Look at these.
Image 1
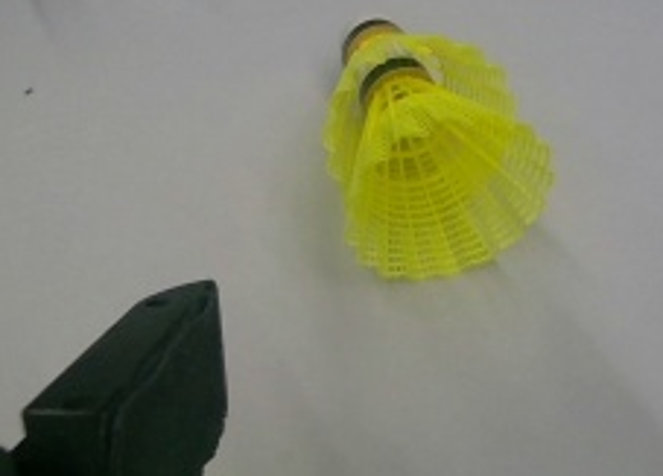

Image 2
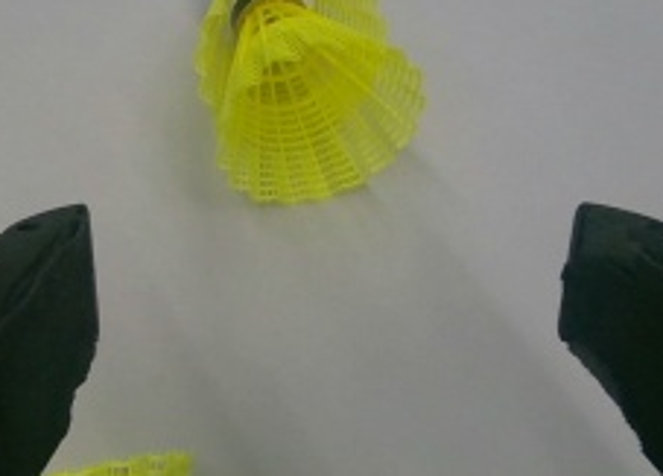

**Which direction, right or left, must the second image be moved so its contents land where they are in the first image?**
Right

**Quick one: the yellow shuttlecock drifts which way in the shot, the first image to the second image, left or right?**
Left

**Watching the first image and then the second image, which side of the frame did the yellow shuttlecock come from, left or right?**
Right

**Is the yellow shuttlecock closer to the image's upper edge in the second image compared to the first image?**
Yes

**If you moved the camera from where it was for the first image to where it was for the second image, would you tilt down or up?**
Down

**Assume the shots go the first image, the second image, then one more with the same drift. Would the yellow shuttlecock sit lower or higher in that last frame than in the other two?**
Higher

